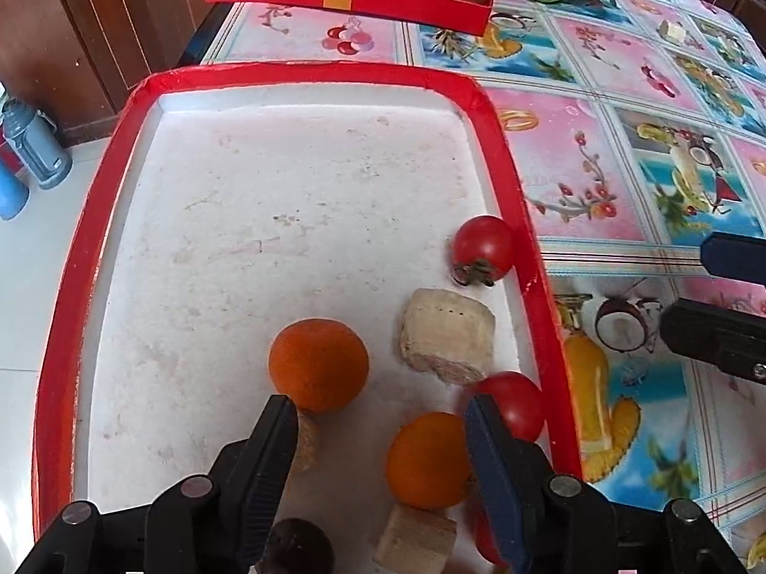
### Assess: is the tomato seen at x=483, y=242 too wide for a finger spread of 6.5cm? True or false?
false

### The dark round fruit seen at x=295, y=566 is fixed in place; which horizontal direction should the tomato seen at x=483, y=242 be shifted to reach it?
left

### is the tomato seen at x=483, y=242 farther from the camera than the dark round fruit seen at x=295, y=566 or closer? one word please
farther

### Relative to the photo, should the dark round fruit seen at x=295, y=566 be pushed down or up so it arrives at the tomato seen at x=483, y=242?
up

